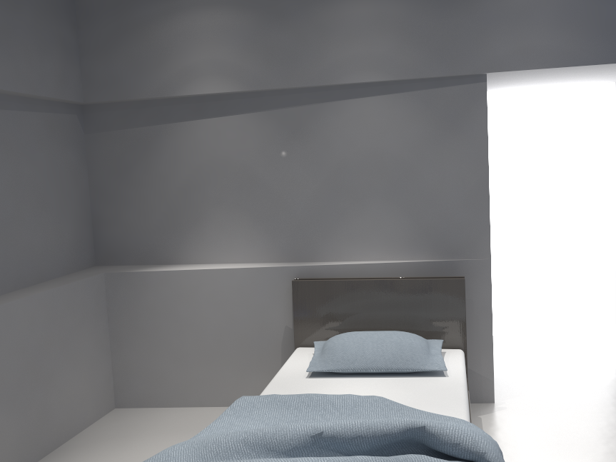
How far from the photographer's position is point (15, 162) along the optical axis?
142 inches

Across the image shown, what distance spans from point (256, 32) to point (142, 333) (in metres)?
2.03

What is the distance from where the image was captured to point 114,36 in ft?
13.3

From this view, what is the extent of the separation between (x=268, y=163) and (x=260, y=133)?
0.20m

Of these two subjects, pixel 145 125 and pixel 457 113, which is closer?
pixel 457 113

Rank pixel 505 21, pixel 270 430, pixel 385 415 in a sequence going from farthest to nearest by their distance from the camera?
1. pixel 505 21
2. pixel 385 415
3. pixel 270 430

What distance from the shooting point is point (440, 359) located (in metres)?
3.30

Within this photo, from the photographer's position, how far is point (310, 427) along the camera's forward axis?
2.30 meters

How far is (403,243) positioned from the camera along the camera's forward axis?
12.9 ft

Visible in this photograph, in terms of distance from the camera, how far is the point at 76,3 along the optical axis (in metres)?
4.08

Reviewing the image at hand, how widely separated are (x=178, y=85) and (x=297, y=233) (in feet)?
3.95

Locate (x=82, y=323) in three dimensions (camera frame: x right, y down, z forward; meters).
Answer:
(-1.36, 0.56, 3.85)

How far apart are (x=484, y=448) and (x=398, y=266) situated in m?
1.81

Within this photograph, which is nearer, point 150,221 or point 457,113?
point 457,113

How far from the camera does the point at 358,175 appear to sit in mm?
3929

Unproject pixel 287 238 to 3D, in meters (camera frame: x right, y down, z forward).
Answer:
(-0.13, 0.05, 4.08)

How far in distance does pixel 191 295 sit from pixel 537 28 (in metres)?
2.61

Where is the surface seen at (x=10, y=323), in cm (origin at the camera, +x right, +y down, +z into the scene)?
(-153, 47, 327)

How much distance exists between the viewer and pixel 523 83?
4345 millimetres

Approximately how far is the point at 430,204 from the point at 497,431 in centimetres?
135

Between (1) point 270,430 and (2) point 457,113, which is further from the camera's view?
(2) point 457,113

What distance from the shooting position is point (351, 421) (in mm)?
2299

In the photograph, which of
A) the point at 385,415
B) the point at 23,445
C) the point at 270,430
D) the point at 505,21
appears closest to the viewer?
the point at 270,430
